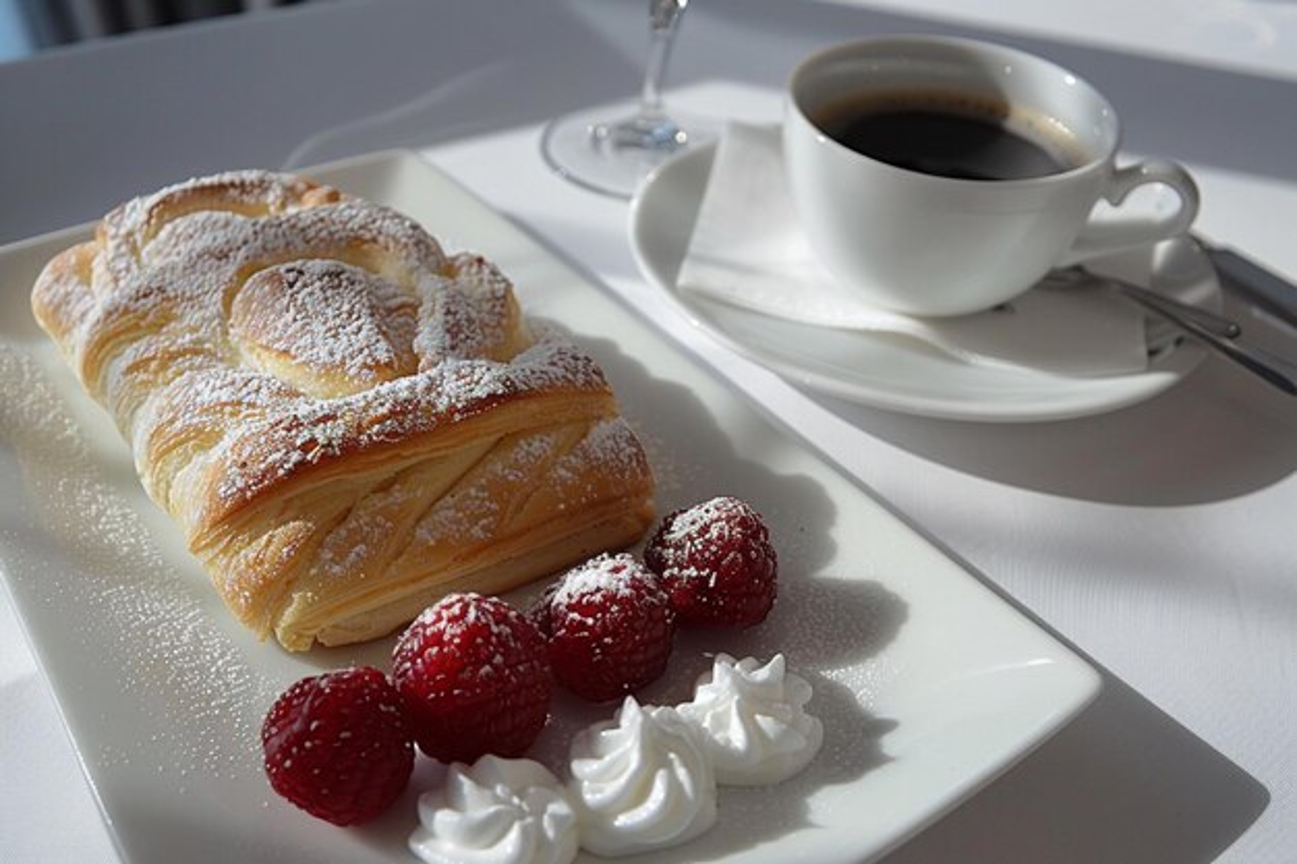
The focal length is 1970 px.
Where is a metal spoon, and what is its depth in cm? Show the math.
Position in the image: (1153, 301)
Opposite edges: (1055, 270), (1242, 330)
Apparent size = √((1242 − 1055)² + (330 − 270)²) = 196 px
Physical size ≈ 4.6 cm
Depth = focal length × physical size / apparent size = 1970 × 4.6 / 196 = 46.2 cm
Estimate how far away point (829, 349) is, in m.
0.464
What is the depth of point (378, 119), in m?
0.566
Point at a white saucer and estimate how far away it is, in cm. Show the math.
Position in the image: (896, 355)
Opposite edges: (639, 264), (1173, 384)
Apparent size = √((1173 − 639)² + (384 − 264)²) = 547 px
Physical size ≈ 12.8 cm
Depth = focal length × physical size / apparent size = 1970 × 12.8 / 547 = 46.1 cm
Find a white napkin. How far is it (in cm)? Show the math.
Position in the image: (806, 293)
Opposite edges: (699, 218), (1142, 367)
Apparent size = √((1142 − 699)² + (367 − 218)²) = 467 px
Physical size ≈ 11.5 cm
Depth = focal length × physical size / apparent size = 1970 × 11.5 / 467 = 48.5 cm
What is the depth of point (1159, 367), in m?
0.458
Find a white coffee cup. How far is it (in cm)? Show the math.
Position in the image: (958, 212)
Opposite edges: (784, 150), (1194, 208)
Apparent size = √((1194 − 784)² + (208 − 150)²) = 414 px
Physical size ≈ 9.8 cm
Depth = focal length × physical size / apparent size = 1970 × 9.8 / 414 = 46.6 cm
